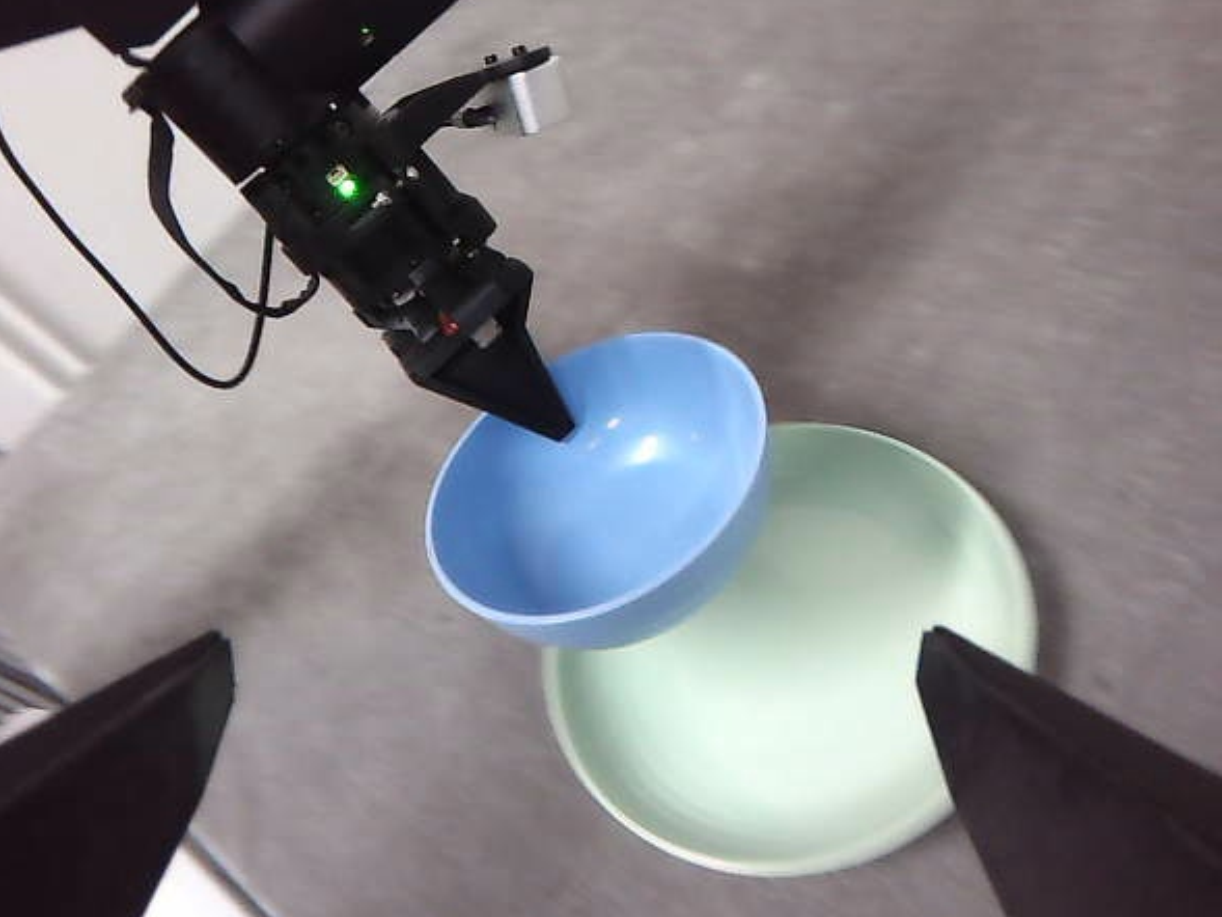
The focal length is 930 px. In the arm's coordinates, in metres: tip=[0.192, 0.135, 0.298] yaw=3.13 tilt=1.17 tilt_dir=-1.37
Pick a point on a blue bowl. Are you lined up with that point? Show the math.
Blue bowl: pixel (592, 540)
Going straight down, the gripper lands: below the picture
Offset right in the picture ≈ -0.084 m
Offset up in the picture ≈ 0.173 m
Picture right, in the arm's axes = (cos(yaw), sin(yaw)) = (cos(3.13), sin(3.13)) = (-1.000, 0.012)
Picture up, in the arm's axes = (-sin(yaw), cos(yaw)) = (-0.012, -1.000)
Move = offset right · picture right + offset up · picture up = -0.084 · (-1.000, 0.012) + 0.173 · (-0.012, -1.000) = (0.082, -0.174) m
New position = tip + move = (0.192, 0.135) + (0.082, -0.174) = (0.274, -0.039) m
Distance to move = √(0.082² + (-0.174)²) = 0.192 m
Lined up (within 0.02 m)? 0.192 ≥ 0.02, so no
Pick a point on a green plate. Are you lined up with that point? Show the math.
Green plate: pixel (754, 739)
Going straight down, the gripper lands: below the picture
Offset right in the picture ≈ -0.044 m
Offset up in the picture ≈ 0.108 m
Picture right, in the arm's axes = (cos(yaw), sin(yaw)) = (cos(3.13), sin(3.13)) = (-1.000, 0.012)
Picture up, in the arm's axes = (-sin(yaw), cos(yaw)) = (-0.012, -1.000)
Move = offset right · picture right + offset up · picture up = -0.044 · (-1.000, 0.012) + 0.108 · (-0.012, -1.000) = (0.043, -0.109) m
New position = tip + move = (0.192, 0.135) + (0.043, -0.109) = (0.235, 0.026) m
Distance to move = √(0.043² + (-0.109)²) = 0.117 m
Lined up (within 0.02 m)? 0.117 ≥ 0.02, so no
